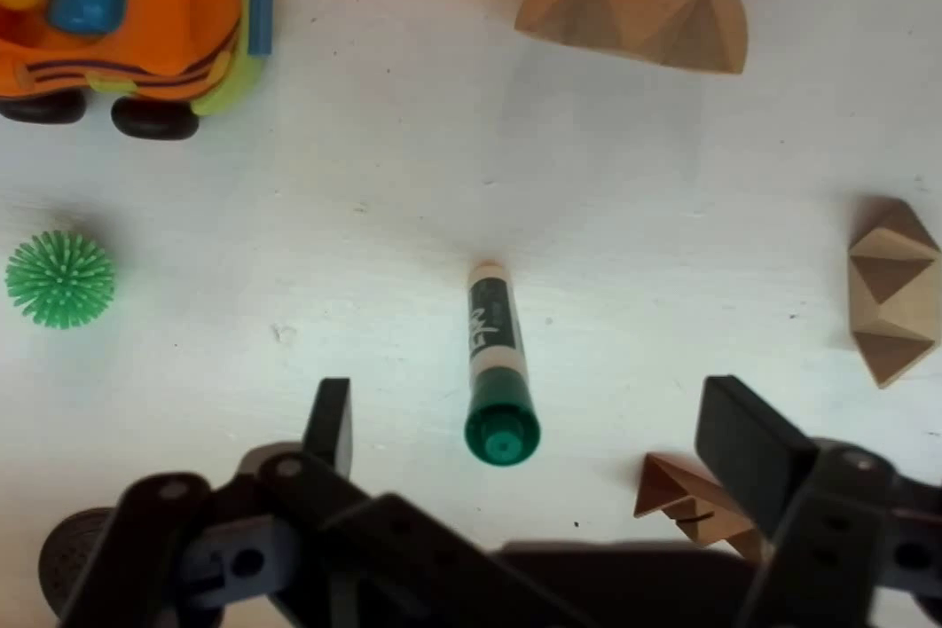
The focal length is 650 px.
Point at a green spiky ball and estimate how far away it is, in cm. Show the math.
Pixel: (61, 274)
Endpoints: (60, 231), (60, 328)
Size in the image = 328 - 231 = 97 px
Actual size ≈ 3.7 cm
Distance from the camera = focal length * actual size / size in the image = 650 * 3.7 / 97 = 24.8 cm
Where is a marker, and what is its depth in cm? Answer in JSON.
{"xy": [503, 429], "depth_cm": 15.0}
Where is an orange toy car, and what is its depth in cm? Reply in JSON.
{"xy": [168, 48], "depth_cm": 18.3}
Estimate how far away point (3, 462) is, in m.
0.312
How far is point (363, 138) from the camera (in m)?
0.245
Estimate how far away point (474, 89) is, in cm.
23.5
